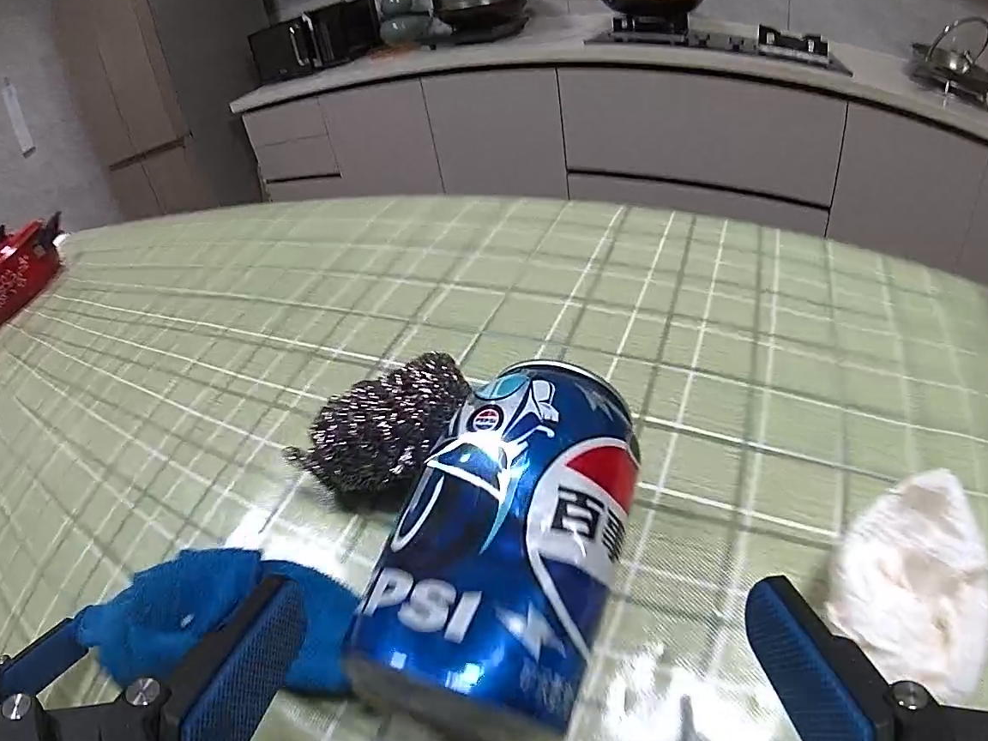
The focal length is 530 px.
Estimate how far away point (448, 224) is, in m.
0.350
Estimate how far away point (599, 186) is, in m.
1.402
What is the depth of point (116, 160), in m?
1.632
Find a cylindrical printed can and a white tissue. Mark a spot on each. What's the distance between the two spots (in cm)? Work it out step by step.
Cylindrical printed can: pixel (473, 631), depth ≈ 10.8 cm
White tissue: pixel (912, 596), depth ≈ 12.1 cm
Gap across the image ≈ 12.8 cm
Depth gap = 12.1 − 10.8 = 1.3 cm
Total distance = √(gap across the image² + depth gap²) = √(12.8² + 1.3²) = 12.9 cm
